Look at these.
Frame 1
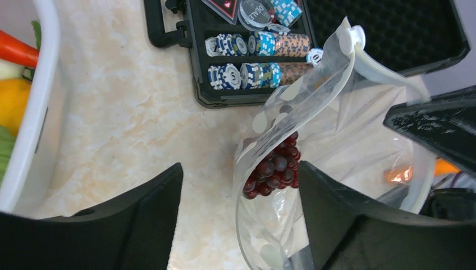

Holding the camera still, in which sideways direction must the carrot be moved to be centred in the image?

right

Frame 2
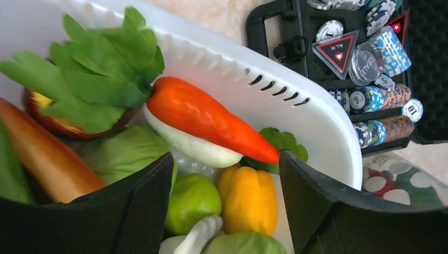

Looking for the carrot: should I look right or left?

left

